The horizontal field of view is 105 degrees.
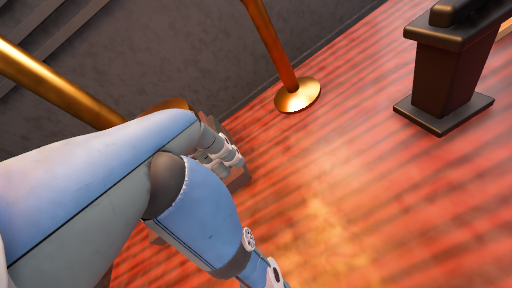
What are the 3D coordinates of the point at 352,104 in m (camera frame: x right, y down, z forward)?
(0.231, -0.095, 0.470)

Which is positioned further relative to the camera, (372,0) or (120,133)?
(372,0)

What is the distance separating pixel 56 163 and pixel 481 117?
52.2 centimetres

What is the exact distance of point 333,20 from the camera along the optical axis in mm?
1854

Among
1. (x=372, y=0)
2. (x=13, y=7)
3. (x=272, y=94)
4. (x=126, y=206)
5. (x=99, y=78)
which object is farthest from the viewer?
(x=372, y=0)

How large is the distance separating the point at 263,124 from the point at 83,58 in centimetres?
159.4

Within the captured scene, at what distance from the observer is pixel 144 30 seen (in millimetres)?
1421

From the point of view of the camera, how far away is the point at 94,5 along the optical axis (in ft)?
3.933

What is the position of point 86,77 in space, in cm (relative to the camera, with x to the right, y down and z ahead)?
(-127.4, -50.0, 147.7)

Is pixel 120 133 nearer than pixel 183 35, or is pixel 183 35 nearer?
pixel 120 133

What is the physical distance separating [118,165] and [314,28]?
2.154m

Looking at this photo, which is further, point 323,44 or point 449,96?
point 323,44

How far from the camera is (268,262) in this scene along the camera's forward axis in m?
0.167

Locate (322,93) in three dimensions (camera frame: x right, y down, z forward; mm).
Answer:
(182, -138, 538)

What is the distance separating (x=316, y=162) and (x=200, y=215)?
1.180 ft

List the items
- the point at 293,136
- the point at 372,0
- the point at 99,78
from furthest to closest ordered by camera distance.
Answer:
the point at 372,0, the point at 99,78, the point at 293,136

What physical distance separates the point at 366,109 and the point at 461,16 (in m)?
0.226

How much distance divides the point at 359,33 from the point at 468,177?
49.4 cm

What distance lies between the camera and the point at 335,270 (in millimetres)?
312

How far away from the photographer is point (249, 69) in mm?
1872

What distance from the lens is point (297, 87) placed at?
21.34 inches

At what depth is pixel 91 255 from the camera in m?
0.067

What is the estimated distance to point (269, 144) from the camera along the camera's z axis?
20.83 inches
